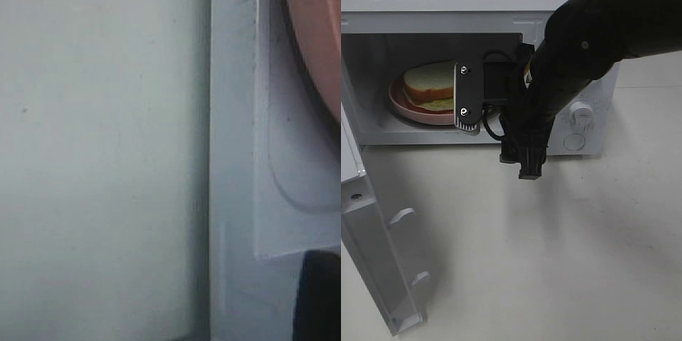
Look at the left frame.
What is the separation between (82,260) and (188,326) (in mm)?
69

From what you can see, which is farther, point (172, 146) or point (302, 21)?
point (172, 146)

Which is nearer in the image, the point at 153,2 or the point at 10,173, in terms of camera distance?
the point at 10,173

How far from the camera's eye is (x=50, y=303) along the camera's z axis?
0.256m

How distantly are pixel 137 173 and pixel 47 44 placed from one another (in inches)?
2.78

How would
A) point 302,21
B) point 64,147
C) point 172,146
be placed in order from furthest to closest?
point 172,146, point 64,147, point 302,21

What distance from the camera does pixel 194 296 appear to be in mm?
300

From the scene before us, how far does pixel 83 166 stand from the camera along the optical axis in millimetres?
259

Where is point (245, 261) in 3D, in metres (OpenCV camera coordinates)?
(0.028, 0.034, 0.235)

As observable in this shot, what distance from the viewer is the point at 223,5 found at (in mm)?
256

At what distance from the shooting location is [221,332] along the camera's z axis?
239mm

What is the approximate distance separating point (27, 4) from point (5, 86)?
0.034 meters

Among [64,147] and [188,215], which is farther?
[188,215]

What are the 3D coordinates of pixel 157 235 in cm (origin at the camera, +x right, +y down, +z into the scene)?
(-0.6, 3.0, 28.5)

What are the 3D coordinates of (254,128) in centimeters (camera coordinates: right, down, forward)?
(3.3, -1.7, 24.5)

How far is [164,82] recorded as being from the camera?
279 millimetres

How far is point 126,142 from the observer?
0.888ft

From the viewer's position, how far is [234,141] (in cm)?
25.3

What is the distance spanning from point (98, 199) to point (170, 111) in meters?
0.054

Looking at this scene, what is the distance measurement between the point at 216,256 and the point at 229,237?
10mm

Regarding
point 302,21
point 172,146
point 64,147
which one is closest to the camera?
point 302,21

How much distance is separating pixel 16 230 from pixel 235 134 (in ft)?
0.315

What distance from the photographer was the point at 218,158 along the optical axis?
0.259 metres
